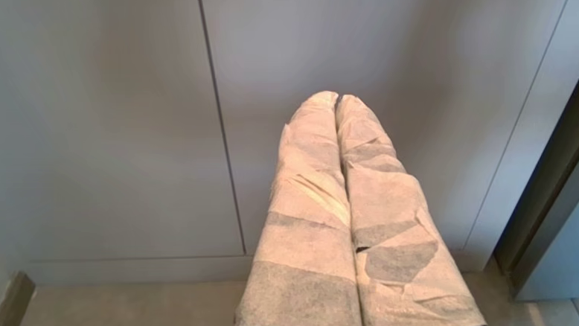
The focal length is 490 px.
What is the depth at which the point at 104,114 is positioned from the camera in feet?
2.389

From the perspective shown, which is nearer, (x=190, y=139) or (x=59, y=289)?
(x=190, y=139)

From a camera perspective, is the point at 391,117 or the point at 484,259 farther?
the point at 484,259

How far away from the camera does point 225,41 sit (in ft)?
2.094

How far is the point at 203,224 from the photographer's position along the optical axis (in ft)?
3.154

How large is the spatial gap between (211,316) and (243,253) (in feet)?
0.553

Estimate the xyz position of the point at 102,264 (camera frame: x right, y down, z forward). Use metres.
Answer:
(-0.403, 0.215, 1.060)

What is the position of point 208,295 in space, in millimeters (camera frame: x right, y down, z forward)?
(-184, 294, 1115)

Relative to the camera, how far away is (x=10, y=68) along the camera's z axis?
65.5 centimetres

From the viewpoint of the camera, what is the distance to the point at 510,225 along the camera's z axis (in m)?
1.045

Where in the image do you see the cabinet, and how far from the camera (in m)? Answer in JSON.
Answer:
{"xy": [39, 50], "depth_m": 0.636}

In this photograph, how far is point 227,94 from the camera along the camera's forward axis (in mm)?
711

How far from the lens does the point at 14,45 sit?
626 millimetres

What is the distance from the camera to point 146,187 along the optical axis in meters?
0.866

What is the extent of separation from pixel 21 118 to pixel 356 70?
19.58 inches

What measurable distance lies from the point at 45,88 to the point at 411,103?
1.733ft

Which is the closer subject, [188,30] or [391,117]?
[188,30]

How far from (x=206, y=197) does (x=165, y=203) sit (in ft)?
0.256
